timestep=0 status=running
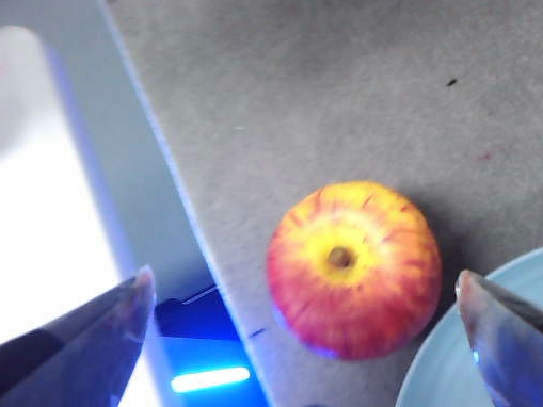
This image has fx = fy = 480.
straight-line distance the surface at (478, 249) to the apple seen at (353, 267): 3.1 inches.
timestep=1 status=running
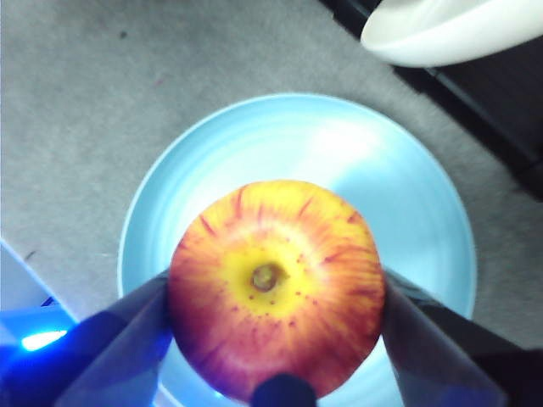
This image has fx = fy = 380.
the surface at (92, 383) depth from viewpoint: 3.2 inches.
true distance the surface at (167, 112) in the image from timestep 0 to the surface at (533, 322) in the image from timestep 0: 9.4 inches.
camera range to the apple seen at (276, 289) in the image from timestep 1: 4.3 inches.
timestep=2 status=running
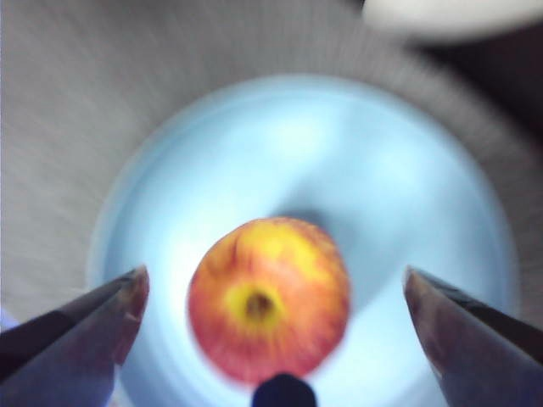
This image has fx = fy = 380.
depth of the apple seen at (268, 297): 5.4 inches.
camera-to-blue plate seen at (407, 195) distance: 7.9 inches.
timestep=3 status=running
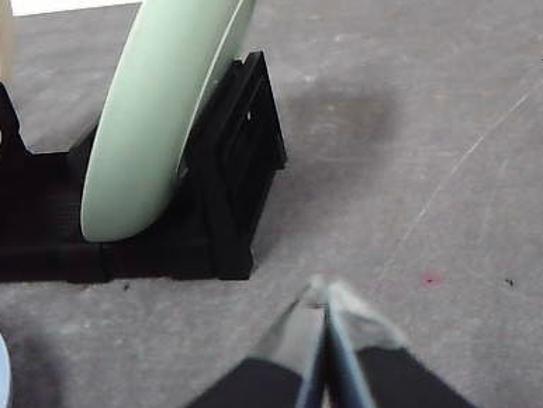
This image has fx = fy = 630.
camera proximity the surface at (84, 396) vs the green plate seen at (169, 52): The green plate seen at (169, 52).
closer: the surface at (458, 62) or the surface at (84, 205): The surface at (84, 205).
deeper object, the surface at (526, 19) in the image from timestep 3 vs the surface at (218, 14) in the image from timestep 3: The surface at (526, 19) in the image from timestep 3.
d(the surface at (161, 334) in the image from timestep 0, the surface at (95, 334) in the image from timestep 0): 0.9 inches.
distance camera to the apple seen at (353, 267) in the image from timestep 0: 6.9 inches.
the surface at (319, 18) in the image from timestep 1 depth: 10.2 inches.
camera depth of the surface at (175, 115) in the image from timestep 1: 10.1 inches.
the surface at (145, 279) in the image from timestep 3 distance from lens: 13.8 inches.
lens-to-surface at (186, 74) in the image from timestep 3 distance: 9.9 inches.
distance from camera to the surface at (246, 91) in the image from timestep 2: 7.3 inches.
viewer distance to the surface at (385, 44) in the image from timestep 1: 6.5 inches.
